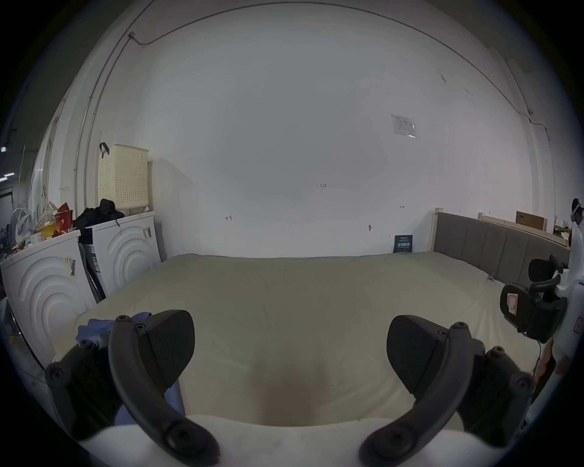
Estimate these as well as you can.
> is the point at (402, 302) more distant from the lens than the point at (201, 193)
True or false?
False.
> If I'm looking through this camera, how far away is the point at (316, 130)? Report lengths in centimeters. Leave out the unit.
99.9
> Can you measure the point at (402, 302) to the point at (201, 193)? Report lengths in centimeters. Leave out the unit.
131.4
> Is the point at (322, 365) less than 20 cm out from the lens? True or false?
False.
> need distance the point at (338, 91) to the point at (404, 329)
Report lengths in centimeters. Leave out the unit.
139.5
